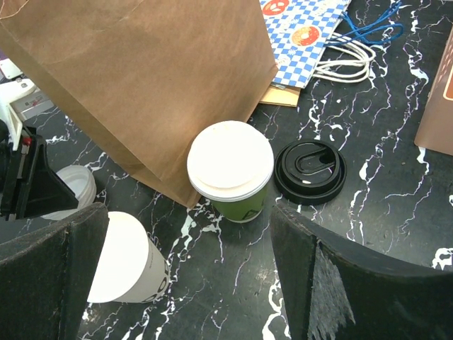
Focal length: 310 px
Is the black lid at (311,162) positioned less than 18 in from the arm's fingertips?
Yes
I need to center on the white lid at (229,159). Shift left or right?
Right for the white lid at (229,159).
my fingertips and the brown paper bag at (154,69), less than 5 in apart?
No
Estimate how far from the lens the white lid at (229,159) is. Round it.
Roughly 12 in from the viewpoint.
